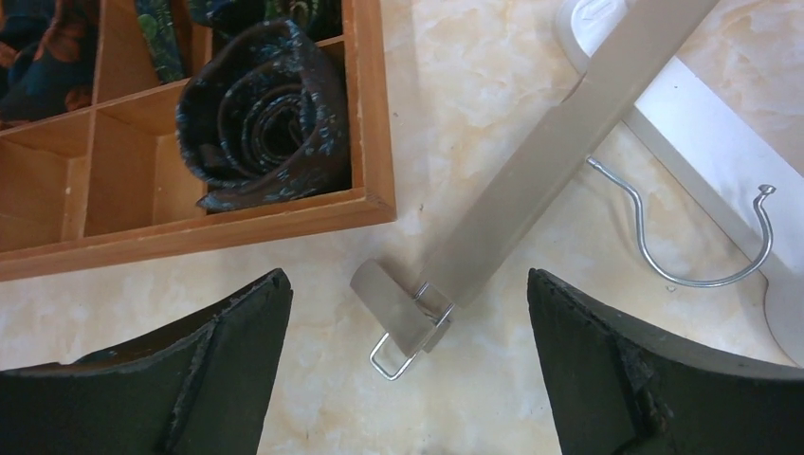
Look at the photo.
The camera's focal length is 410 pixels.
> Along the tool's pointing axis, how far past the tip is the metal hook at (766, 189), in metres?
Around 0.031 m forward.
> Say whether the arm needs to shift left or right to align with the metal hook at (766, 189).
I'd say right.
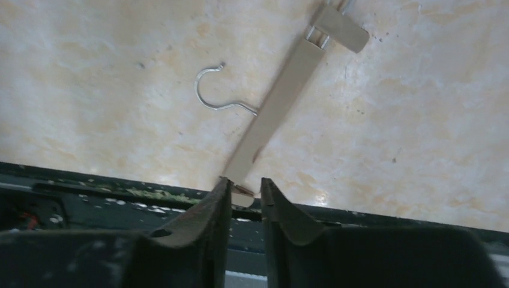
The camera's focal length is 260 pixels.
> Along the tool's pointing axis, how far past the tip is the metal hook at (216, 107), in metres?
Around 0.150 m forward.
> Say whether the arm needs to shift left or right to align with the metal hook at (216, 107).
I'd say left.
